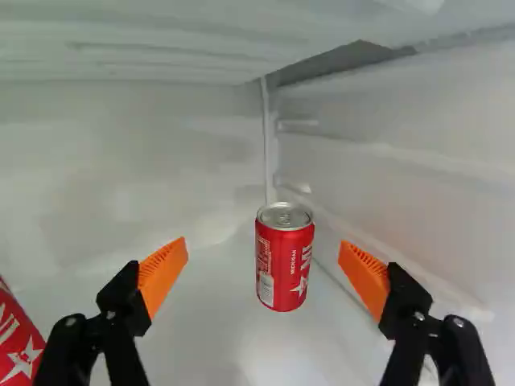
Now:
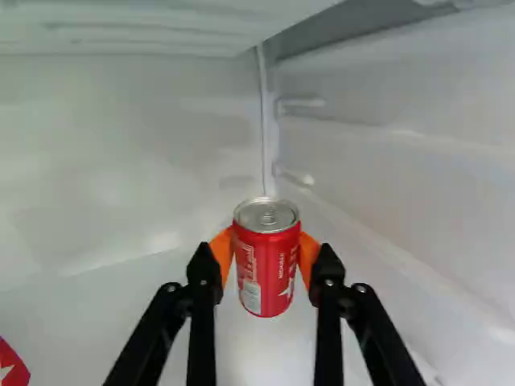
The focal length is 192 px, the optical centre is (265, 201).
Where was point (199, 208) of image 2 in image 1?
[206, 217]
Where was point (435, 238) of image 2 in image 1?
[416, 233]
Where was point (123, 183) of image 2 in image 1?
[138, 193]
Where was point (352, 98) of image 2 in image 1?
[341, 118]
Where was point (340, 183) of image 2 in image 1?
[335, 191]
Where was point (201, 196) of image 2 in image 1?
[208, 206]
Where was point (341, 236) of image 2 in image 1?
[338, 239]
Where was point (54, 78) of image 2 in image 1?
[83, 100]
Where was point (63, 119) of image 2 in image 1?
[88, 135]
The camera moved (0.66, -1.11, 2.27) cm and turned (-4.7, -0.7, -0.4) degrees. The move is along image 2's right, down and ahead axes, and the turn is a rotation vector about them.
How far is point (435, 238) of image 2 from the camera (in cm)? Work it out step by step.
Same point in image 1: (416, 233)
Lens distortion: small
Without the rotation = (416, 233) rotated by (4.7, 0.7, 0.4) degrees = (418, 218)
Shift in y = 218 − 238 = -20 px
Pixels from centre = 218 − 201 = 17 px
Depth = (focal length × move down − pixels from centre × move ahead) / shift = (192 × (-1.11) − 17 × 2.27) / (-20) = (-213.12 − 38.59) / (-20) = -251.71 / (-20) = 12.6 cm
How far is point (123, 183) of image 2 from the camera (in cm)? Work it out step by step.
Same point in image 1: (138, 193)
Lens distortion: small
Without the rotation = (138, 193) rotated by (4.7, 0.7, 0.4) degrees = (141, 176)
Shift in x = 141 − 123 = 18 px
Pixels from centre = 141 − 265 = -124 px
Depth = (focal length × move right − pixels from centre × move ahead) / shift = (192 × 0.66 − (-124) × 2.27) / 18 = (126.72 − (-281.48)) / 18 = 408.2 / 18 = 22.7 cm
